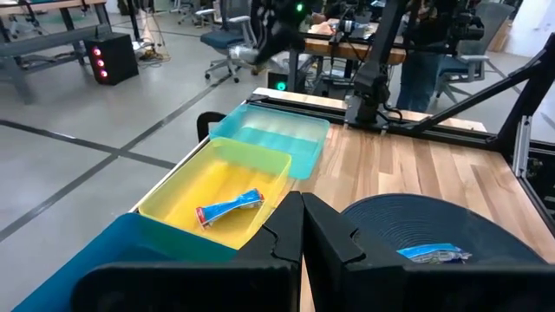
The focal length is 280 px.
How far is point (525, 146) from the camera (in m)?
0.674
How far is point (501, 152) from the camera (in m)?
0.738
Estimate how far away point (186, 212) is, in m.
0.535
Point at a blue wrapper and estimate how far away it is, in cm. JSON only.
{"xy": [249, 200], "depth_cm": 53.7}
